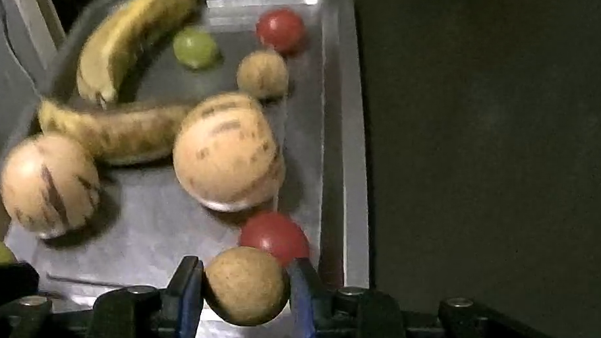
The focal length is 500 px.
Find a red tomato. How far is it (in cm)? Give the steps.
Pixel: (267, 232)
Edge pixels: (246, 222), (309, 254)
Size in the image = sqrt((309 - 246)**2 + (254 - 222)**2) = 71 px
Actual size ~ 3.0 cm
Depth = focal length * actual size / size in the image = 500 * 3.0 / 71 = 21.1 cm
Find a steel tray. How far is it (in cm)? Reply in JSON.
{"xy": [147, 223], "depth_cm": 25.0}
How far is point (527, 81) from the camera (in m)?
0.29
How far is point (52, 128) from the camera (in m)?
0.27
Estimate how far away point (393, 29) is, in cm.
33.5
